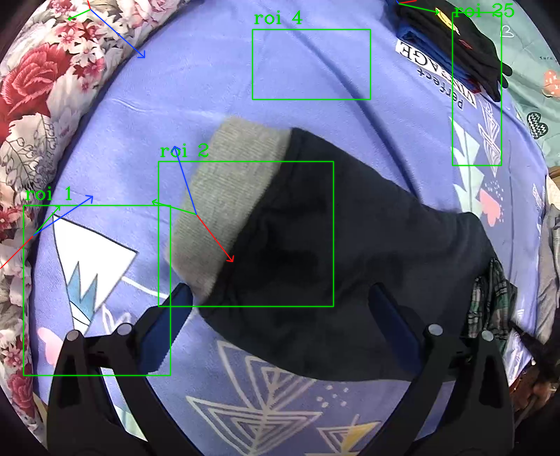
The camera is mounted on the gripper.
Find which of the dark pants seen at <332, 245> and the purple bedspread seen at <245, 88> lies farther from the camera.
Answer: The purple bedspread.
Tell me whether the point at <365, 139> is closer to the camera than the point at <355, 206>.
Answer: No.
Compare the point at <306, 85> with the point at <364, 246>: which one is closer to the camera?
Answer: The point at <364, 246>.
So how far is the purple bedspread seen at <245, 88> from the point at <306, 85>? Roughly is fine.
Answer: 0.06 m.
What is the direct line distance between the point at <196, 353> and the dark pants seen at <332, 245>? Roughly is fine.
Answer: 0.13 m.
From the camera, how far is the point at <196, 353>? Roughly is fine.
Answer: 0.14 m.
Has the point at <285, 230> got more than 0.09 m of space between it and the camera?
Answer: Yes.
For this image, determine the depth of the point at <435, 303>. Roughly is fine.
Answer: 0.15 m.
